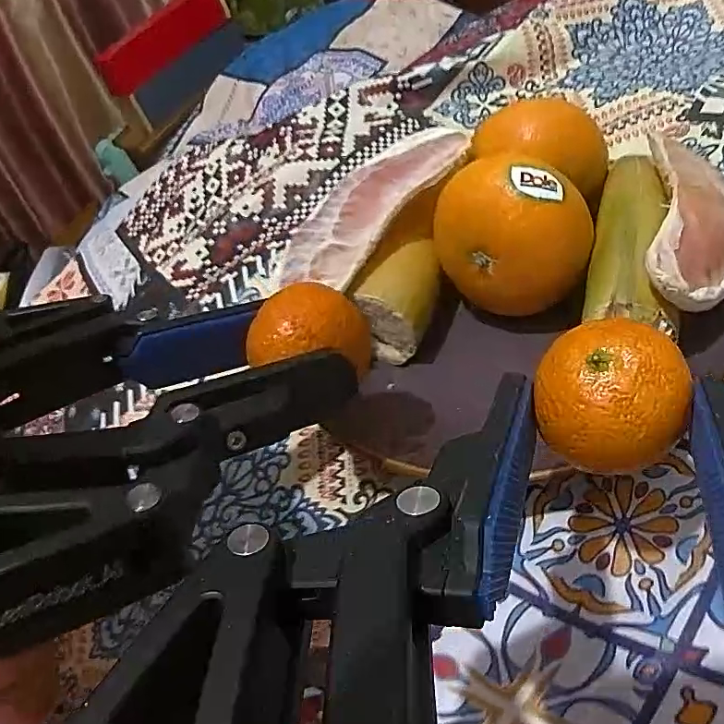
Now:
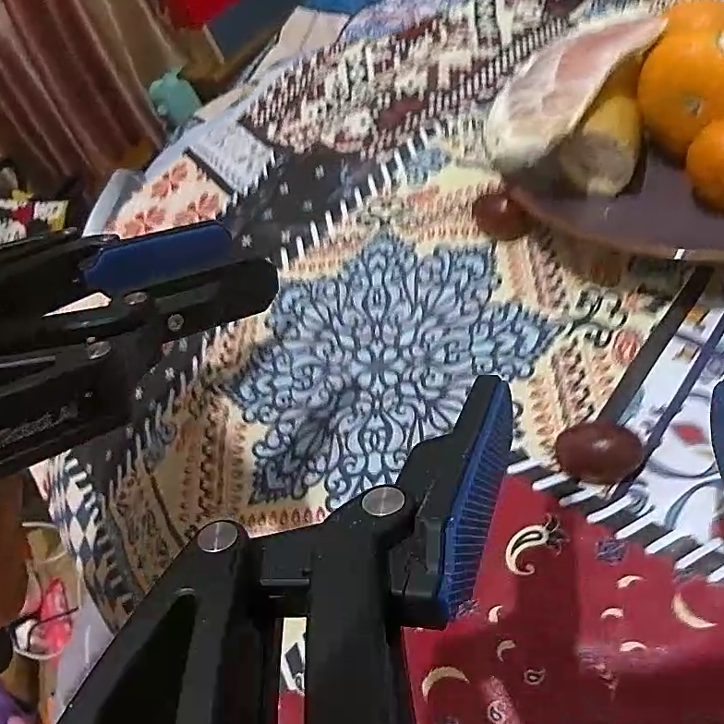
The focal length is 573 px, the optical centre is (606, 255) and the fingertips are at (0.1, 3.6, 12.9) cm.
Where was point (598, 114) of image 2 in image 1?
[377, 274]
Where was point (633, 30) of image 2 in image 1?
[435, 153]
